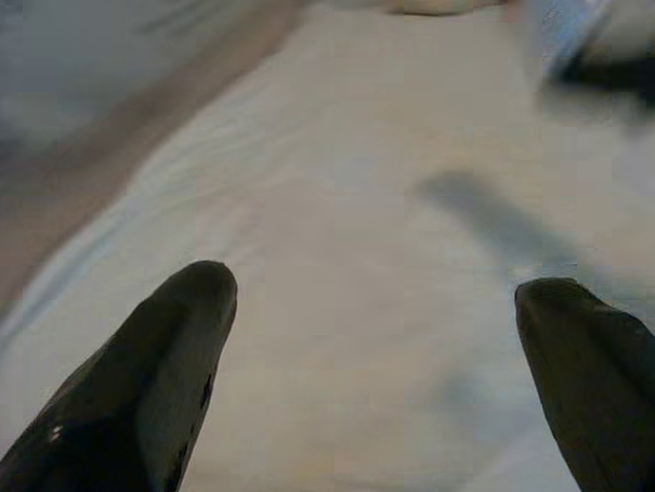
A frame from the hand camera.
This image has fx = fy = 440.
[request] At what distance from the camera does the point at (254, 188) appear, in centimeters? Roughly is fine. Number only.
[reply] 44
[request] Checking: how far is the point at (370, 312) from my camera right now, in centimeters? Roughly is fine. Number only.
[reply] 30
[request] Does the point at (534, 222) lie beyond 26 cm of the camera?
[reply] yes
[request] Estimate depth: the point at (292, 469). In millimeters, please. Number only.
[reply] 235
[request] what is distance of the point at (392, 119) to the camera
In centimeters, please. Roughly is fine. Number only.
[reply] 54
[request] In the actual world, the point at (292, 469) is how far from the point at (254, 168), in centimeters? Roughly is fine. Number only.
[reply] 31
